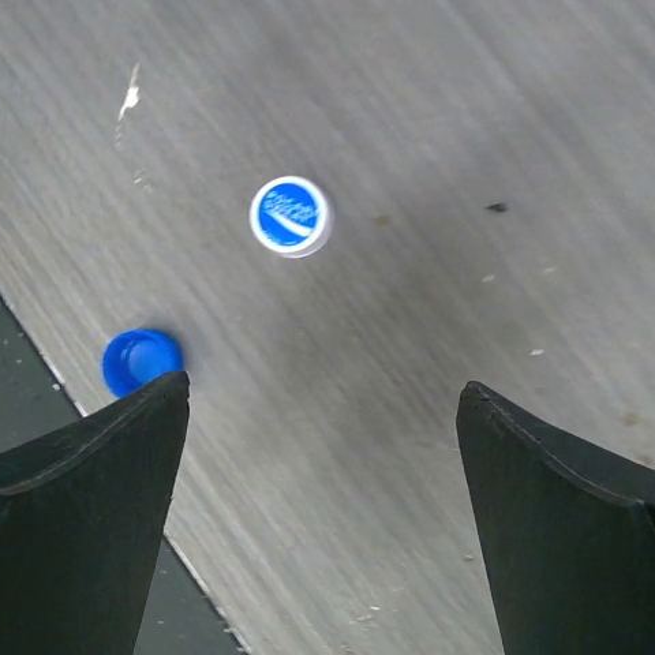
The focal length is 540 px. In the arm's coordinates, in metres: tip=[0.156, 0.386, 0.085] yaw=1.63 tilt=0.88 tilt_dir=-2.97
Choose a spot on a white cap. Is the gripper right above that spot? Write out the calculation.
White cap: at (289, 212)
Where the gripper would land: (344, 371)
Gap right in the picture ≈ -0.019 m
Gap up in the picture ≈ 0.062 m
Picture right, in the arm's axes = (cos(yaw), sin(yaw)) = (cos(1.63), sin(1.63)) = (-0.059, 0.998)
Picture up, in the arm's axes = (-sin(yaw), cos(yaw)) = (-0.998, -0.059)
Move = gap right * picture right + gap up * picture up = -0.019 * (-0.059, 0.998) + 0.062 * (-0.998, -0.059) = (-0.061, -0.023) m
New position = tip + move = (0.156, 0.386) + (-0.061, -0.023) = (0.095, 0.363) m
Distance to move = sqrt((-0.061)^2 + (-0.023)^2) = 0.065 m
Lined up (within 0.02 m)? 0.065 >= 0.02, so no
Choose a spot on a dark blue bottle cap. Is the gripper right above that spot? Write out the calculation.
Dark blue bottle cap: at (138, 355)
Where the gripper would land: (344, 371)
Gap right in the picture ≈ -0.086 m
Gap up in the picture ≈ 0.006 m
Picture right, in the arm's axes = (cos(yaw), sin(yaw)) = (cos(1.63), sin(1.63)) = (-0.059, 0.998)
Picture up, in the arm's axes = (-sin(yaw), cos(yaw)) = (-0.998, -0.059)
Move = gap right * picture right + gap up * picture up = -0.086 * (-0.059, 0.998) + 0.006 * (-0.998, -0.059) = (-0.001, -0.086) m
New position = tip + move = (0.156, 0.386) + (-0.001, -0.086) = (0.155, 0.300) m
Distance to move = sqrt((-0.001)^2 + (-0.086)^2) = 0.086 m
Lined up (within 0.02 m)? 0.086 >= 0.02, so no
